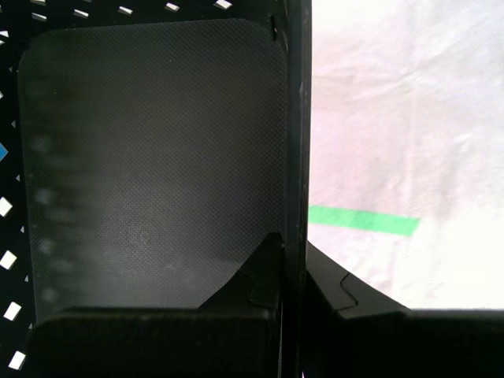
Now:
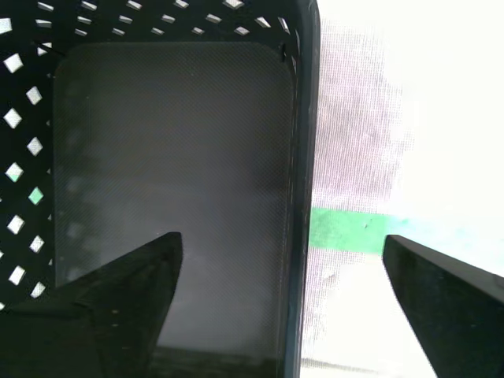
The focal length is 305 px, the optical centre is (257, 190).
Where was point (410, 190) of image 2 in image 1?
[313, 194]
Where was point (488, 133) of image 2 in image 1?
[344, 171]
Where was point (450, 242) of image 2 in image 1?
[331, 216]
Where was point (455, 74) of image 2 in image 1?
[330, 147]
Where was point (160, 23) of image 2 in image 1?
moved
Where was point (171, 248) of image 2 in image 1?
on the gripper
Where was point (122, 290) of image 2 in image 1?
on the gripper
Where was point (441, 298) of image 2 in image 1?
on the gripper
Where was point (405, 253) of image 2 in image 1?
on the gripper
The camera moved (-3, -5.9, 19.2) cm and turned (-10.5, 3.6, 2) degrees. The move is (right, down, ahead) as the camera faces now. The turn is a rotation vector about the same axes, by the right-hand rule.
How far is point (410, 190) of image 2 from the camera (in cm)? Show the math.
In image 1: (313, 194)
Lens distortion: small
With the camera's turn undone = (313, 194) rotated by (10.5, -3.6, -2) degrees = (293, 136)
Disparity in x = 293 - 410 = -117 px
Pixels from centre = 293 - 257 = 36 px
Depth = (focal length · move right - pixels from centre · move ahead) / disparity = (305 · (-3) - 36 · 19.2) / (-117) = (-915 - 691.2) / (-117) = -1606.2 / (-117) = 13.7 cm
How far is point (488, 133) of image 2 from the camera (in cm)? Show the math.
In image 1: (344, 171)
Lens distortion: small
With the camera's turn undone = (344, 171) rotated by (10.5, -3.6, -2) degrees = (324, 112)
Disparity in x = 324 - 488 = -164 px
Pixels from centre = 324 - 257 = 67 px
Depth = (focal length · move right - pixels from centre · move ahead) / disparity = (305 · (-3) - 67 · 19.2) / (-164) = (-915 - 1286.4) / (-164) = -2201.4 / (-164) = 13.4 cm
